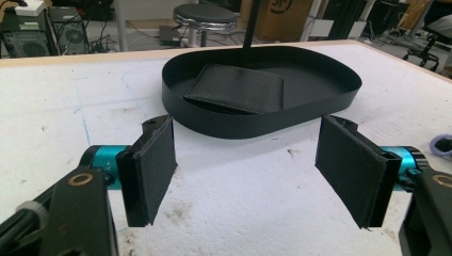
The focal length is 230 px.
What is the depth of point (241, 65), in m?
0.36
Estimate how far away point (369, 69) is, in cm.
46.9
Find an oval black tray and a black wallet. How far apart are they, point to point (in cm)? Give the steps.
Oval black tray: at (322, 83), depth ≈ 37.8 cm
Black wallet: at (231, 90), depth ≈ 28.2 cm
Offset across the image ≈ 15.3 cm
Depth offset = 37.8 - 28.2 = 9.6 cm
Distance = √(offset across the image² + depth offset²) = √(15.3² + 9.6²) = 18.1 cm
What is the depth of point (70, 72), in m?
0.29
